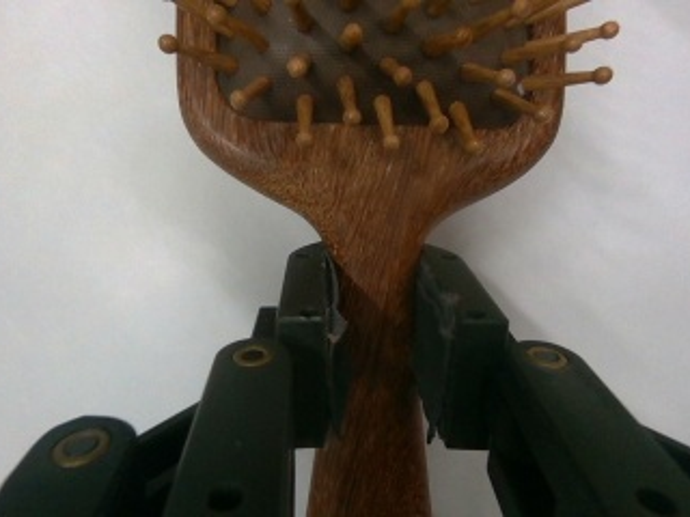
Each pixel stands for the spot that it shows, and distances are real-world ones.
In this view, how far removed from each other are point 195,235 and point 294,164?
0.220 feet

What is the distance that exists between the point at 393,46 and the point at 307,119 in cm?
1.9

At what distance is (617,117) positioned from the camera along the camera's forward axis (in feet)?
0.478

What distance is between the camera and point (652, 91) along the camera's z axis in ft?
0.483

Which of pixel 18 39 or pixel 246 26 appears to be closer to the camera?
pixel 246 26

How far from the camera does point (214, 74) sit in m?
0.079

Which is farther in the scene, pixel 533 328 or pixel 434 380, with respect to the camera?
pixel 533 328

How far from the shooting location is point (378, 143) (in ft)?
0.261

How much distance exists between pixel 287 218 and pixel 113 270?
53 millimetres

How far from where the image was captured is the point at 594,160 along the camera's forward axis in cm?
14.3

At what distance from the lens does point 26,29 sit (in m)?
0.142

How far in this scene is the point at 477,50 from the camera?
8.0cm

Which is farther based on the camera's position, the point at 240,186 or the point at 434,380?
the point at 240,186

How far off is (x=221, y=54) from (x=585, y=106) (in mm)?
116

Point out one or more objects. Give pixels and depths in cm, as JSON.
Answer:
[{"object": "hairbrush", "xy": [376, 216], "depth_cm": 8.2}]

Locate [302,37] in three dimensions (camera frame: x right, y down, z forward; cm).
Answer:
(-0.7, -3.7, 7.9)

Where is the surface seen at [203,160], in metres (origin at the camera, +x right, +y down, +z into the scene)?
(-0.042, -0.029, 0.138)

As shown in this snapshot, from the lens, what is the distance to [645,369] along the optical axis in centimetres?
13.6
